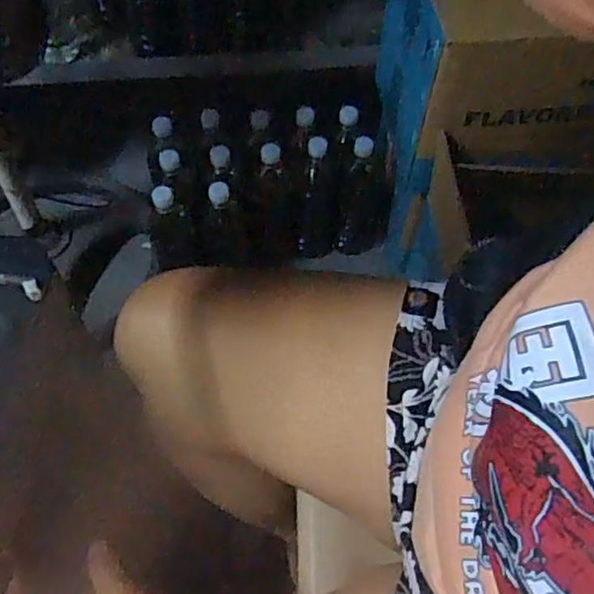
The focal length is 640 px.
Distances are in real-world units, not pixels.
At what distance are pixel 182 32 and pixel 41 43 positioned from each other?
22.5cm

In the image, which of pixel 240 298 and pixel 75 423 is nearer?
pixel 240 298

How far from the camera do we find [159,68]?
3.389ft

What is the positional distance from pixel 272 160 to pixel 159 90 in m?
0.25

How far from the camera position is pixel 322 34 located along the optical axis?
1.01 m

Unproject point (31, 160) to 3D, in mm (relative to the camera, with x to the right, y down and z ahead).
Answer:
(-502, -262, 1189)

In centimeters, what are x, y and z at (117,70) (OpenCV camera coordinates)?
(-29.8, -37.8, 103.2)

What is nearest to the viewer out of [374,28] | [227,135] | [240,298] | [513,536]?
[513,536]

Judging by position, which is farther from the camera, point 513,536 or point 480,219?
point 480,219

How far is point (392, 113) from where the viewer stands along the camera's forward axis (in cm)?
103.5

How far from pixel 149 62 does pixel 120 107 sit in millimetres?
119

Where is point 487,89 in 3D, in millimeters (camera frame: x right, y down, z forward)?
(236, -260, 783)

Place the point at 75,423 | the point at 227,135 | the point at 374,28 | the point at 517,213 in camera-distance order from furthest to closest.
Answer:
the point at 227,135
the point at 374,28
the point at 517,213
the point at 75,423

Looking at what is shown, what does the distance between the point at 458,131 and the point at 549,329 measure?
0.64 meters

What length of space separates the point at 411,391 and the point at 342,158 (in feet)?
2.29

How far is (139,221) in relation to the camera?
1162mm

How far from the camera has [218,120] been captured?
3.567 ft

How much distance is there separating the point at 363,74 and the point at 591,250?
2.998ft

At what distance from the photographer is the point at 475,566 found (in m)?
0.32

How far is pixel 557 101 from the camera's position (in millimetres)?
808

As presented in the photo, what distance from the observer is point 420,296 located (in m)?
0.50

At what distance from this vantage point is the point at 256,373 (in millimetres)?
491

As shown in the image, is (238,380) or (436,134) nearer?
(238,380)
